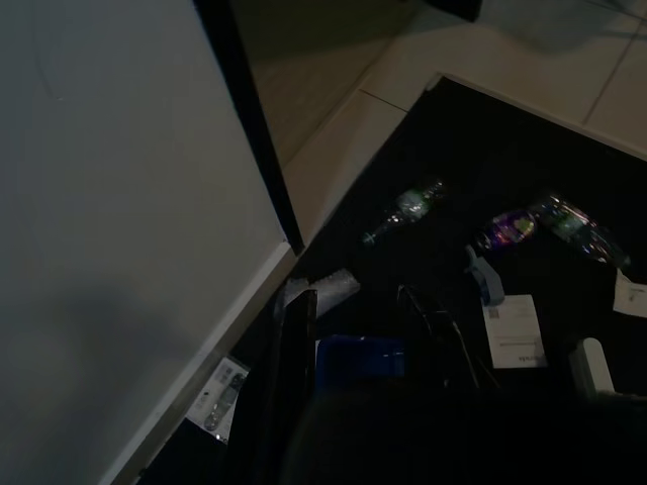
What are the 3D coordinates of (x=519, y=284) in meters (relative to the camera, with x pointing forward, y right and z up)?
(0.713, 0.342, -0.070)

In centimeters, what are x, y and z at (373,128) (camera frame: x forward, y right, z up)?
(89.0, 11.0, 25.0)

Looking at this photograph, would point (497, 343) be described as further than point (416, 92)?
No

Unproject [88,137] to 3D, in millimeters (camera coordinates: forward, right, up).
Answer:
(286, -163, 74)

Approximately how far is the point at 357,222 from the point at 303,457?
2.393ft

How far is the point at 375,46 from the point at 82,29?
860mm

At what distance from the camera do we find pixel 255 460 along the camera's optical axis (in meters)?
0.081

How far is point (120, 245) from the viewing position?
37.1 cm

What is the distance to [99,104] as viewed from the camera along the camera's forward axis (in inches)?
10.99

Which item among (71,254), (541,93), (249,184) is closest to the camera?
(71,254)

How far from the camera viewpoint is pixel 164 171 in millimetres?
368

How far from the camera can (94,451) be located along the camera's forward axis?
533 mm

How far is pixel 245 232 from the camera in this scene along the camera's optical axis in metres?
0.560

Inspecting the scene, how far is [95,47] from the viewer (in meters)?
0.255

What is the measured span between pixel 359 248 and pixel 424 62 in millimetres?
496

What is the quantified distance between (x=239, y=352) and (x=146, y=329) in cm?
25.1

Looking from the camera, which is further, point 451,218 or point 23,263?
point 451,218

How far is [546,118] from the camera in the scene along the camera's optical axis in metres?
0.854

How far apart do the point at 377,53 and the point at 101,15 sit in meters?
0.836

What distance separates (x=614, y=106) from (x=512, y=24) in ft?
1.001

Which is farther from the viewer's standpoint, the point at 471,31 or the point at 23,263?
the point at 471,31

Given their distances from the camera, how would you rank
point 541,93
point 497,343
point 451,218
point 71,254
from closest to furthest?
point 71,254
point 497,343
point 451,218
point 541,93

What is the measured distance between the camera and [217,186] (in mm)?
450
